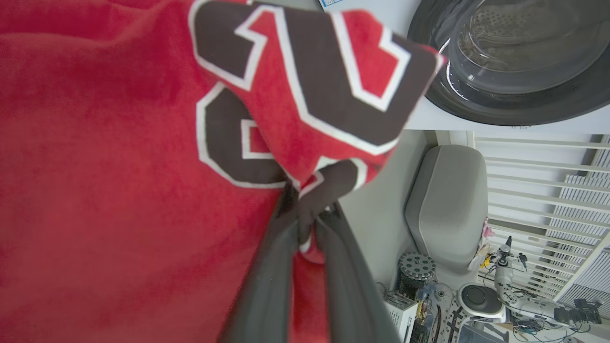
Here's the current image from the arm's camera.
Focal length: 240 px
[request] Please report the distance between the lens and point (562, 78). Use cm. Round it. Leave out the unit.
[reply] 42
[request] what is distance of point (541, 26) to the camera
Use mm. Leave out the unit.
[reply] 420
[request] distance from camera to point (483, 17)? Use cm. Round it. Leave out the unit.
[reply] 46
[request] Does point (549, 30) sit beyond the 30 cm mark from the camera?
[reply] yes
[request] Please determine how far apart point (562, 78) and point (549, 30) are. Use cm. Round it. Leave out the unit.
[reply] 10
